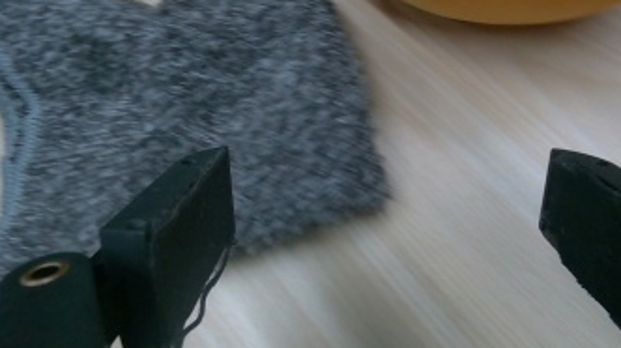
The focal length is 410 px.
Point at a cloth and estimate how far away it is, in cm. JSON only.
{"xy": [171, 94], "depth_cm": 15.5}
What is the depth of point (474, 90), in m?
0.172
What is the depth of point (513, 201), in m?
0.151
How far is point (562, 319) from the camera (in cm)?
13.2
